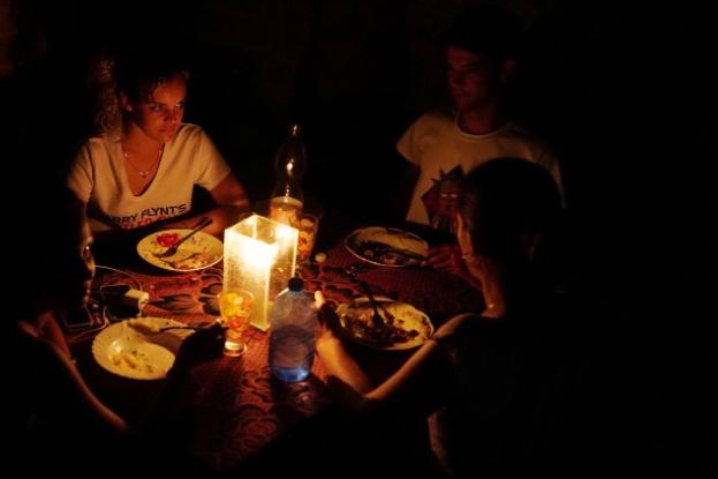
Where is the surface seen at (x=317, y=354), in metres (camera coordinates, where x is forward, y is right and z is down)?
(2.24, -0.13, 0.37)

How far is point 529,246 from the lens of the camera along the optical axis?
246 cm

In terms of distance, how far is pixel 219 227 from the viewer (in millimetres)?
3033

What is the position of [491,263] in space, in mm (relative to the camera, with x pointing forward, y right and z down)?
(2377, 441, 81)

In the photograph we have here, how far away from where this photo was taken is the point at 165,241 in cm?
280

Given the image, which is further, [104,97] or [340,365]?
[104,97]

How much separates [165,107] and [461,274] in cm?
147

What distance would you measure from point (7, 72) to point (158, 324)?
105 inches

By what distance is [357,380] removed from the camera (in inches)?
82.7

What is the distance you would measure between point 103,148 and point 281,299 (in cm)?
152

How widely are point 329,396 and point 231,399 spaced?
29 centimetres

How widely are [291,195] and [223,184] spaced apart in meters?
0.73

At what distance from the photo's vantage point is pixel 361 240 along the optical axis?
3075mm

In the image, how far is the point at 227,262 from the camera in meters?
2.27

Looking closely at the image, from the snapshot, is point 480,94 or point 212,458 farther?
point 480,94

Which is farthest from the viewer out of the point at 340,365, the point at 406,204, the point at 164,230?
the point at 406,204

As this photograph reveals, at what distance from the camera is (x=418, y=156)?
12.6 feet

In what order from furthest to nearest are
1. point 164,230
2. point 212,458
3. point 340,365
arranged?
point 164,230 → point 340,365 → point 212,458

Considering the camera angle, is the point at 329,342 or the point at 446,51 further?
the point at 446,51

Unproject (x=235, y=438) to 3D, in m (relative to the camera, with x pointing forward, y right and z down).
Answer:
(1.85, -0.33, 0.53)

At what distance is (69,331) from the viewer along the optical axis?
2.18 metres

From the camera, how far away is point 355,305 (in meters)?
2.55

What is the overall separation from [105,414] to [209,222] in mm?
1309
